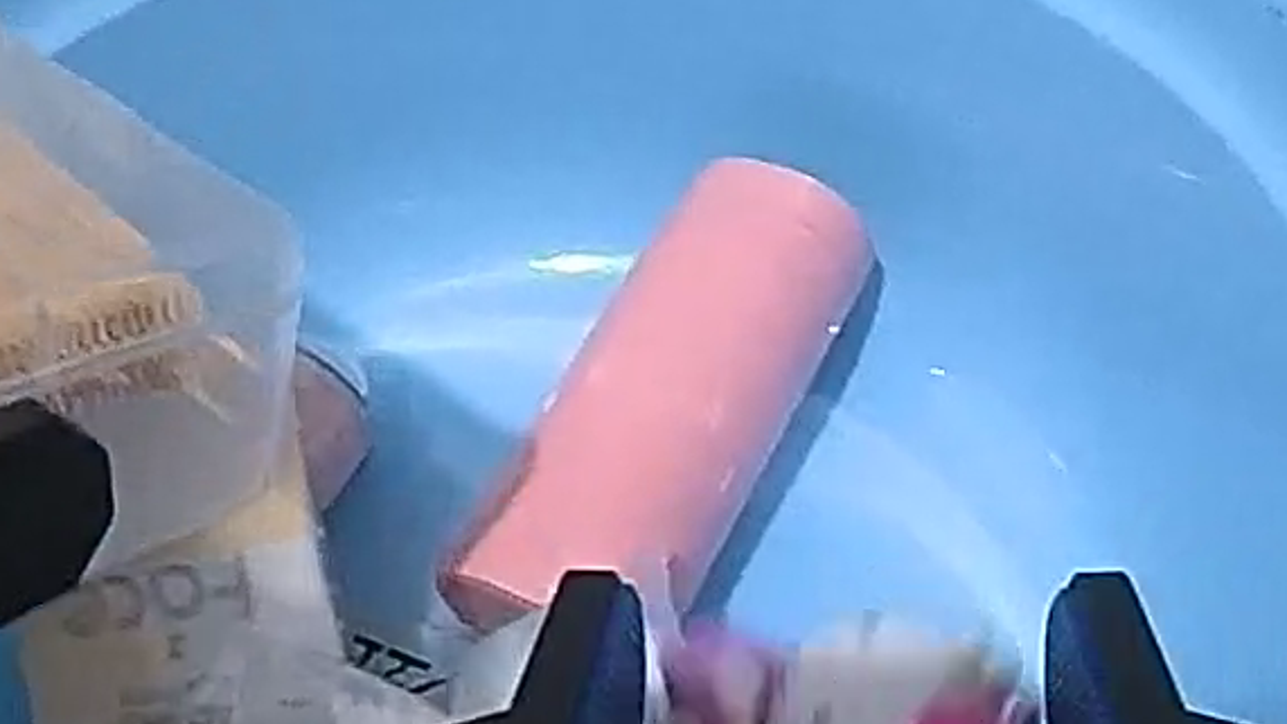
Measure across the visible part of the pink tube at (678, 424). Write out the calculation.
True size ~ 3.3 cm
Edge pixels: (575, 360), (758, 474)
Size in pixels = sqrt((758 - 575)**2 + (474 - 360)**2) = 216 px
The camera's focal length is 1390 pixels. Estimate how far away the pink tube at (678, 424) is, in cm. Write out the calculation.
Distance = focal length * true size / size in pixels = 1390 * 3.3 / 216 = 21.2 cm
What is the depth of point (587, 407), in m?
0.202
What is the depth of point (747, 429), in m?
0.209
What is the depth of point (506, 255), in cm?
24.7
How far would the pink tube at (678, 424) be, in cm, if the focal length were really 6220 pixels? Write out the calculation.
Distance = focal length * true size / size in pixels = 6220 * 3.3 / 216 = 95.0 cm
